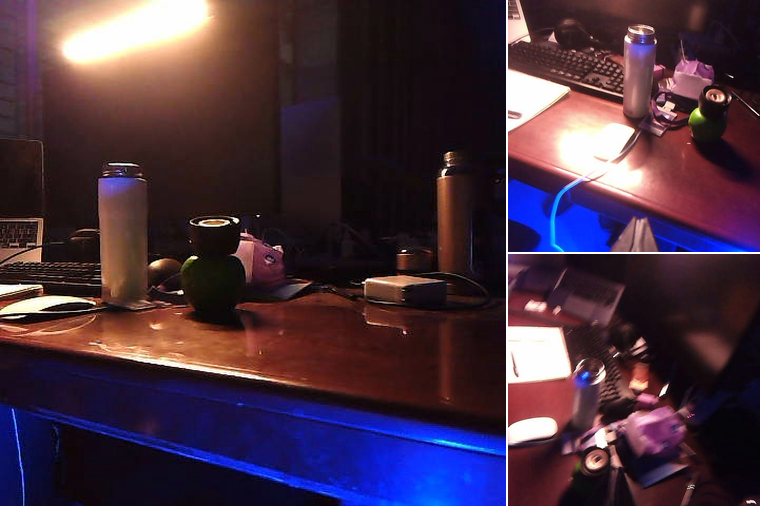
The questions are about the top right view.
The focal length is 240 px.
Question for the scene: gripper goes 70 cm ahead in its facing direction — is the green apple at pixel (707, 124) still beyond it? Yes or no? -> no
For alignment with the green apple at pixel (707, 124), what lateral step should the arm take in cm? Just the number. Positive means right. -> +10
